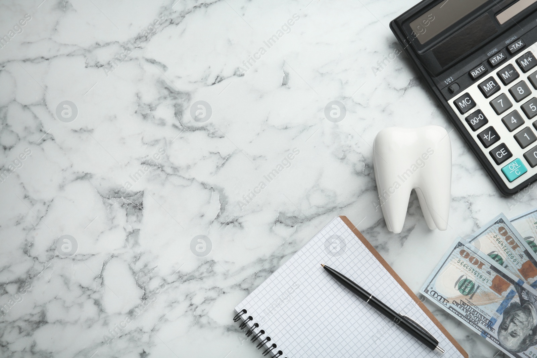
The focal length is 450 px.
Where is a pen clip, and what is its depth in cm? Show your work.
Pixel: (419, 327)
Edge pixels: (399, 313), (438, 341)
Apparent size = sqrt((438 - 399)^2 + (341 - 313)^2) = 48 px
Actual size ≈ 4.7 cm
Distance from the camera = focal length * actual size / apparent size = 450 * 4.7 / 48 = 44.1 cm
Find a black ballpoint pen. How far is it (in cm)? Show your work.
Pixel: (387, 311)
Edge pixels: (322, 264), (443, 350)
Apparent size = sqrt((443 - 322)^2 + (350 - 264)^2) = 148 px
Actual size ≈ 14.6 cm
Distance from the camera = focal length * actual size / apparent size = 450 * 14.6 / 148 = 44.4 cm
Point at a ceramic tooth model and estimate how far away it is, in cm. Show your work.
Pixel: (413, 172)
Edge pixels: (409, 129), (429, 227)
Apparent size = sqrt((429 - 409)^2 + (227 - 129)^2) = 100 px
Actual size ≈ 9.3 cm
Distance from the camera = focal length * actual size / apparent size = 450 * 9.3 / 100 = 41.9 cm
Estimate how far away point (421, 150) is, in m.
0.408
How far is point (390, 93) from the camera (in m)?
0.469
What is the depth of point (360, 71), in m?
0.471
